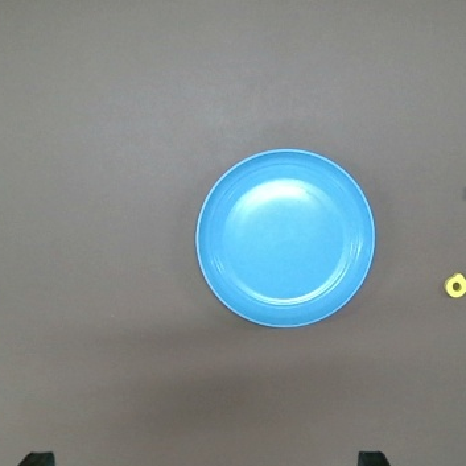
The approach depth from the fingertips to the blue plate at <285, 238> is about 428 millimetres.
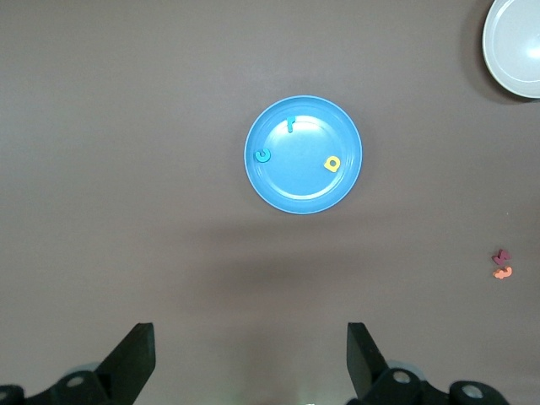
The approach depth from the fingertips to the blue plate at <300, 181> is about 419 millimetres.
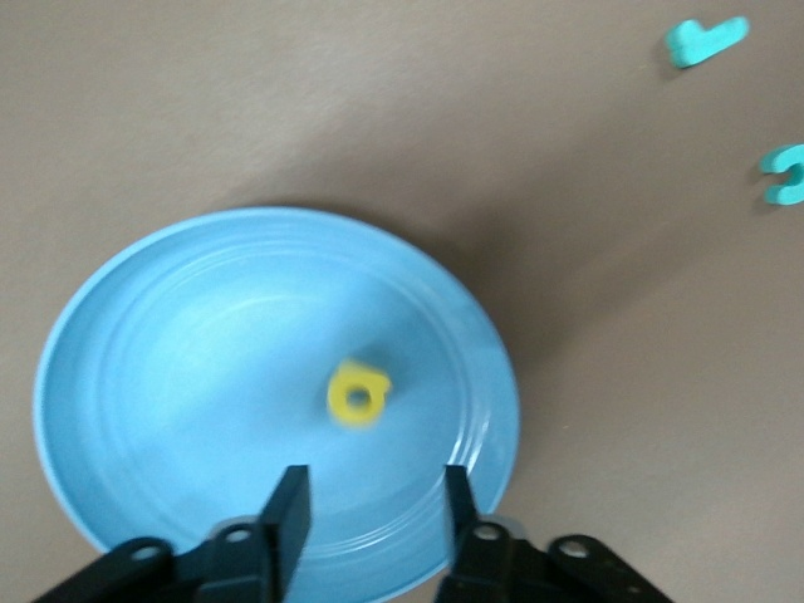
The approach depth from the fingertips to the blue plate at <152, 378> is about 49 millimetres.
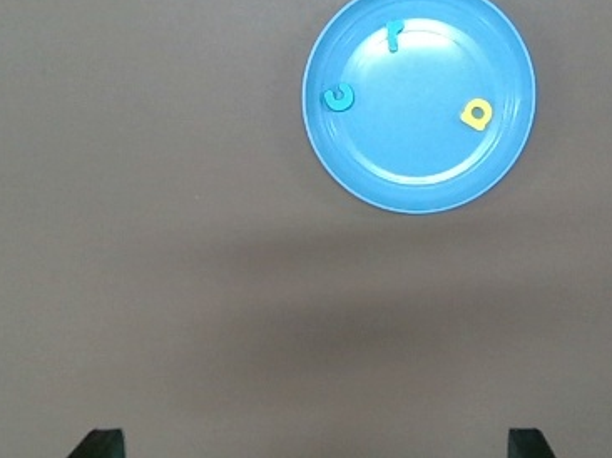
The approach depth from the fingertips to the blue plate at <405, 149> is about 419 millimetres.
